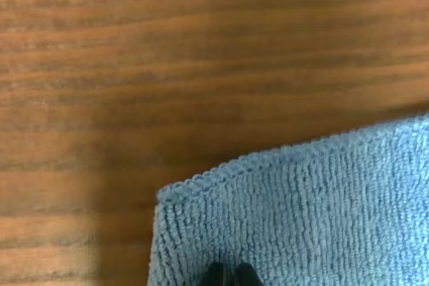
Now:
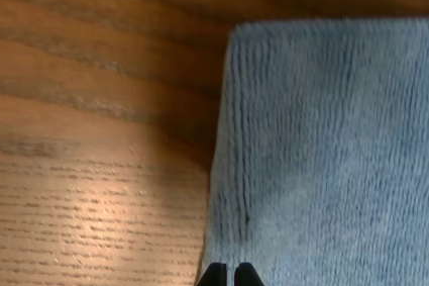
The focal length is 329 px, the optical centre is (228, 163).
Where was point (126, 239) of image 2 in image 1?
out of view
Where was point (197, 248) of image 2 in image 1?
out of view
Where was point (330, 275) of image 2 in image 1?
out of view
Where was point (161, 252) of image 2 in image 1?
out of view
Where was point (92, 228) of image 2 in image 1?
out of view
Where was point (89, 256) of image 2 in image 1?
out of view
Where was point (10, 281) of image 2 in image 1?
out of view
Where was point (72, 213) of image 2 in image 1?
out of view
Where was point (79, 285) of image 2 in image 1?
out of view
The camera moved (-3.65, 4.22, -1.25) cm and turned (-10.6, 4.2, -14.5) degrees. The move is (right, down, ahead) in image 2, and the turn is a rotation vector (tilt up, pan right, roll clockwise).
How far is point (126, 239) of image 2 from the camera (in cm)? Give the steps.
In image 1: out of view, so can't triangulate
Estimated depth ≈ 12.4 cm
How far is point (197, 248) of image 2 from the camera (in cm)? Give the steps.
In image 1: out of view, so can't triangulate
Estimated depth ≈ 12.9 cm
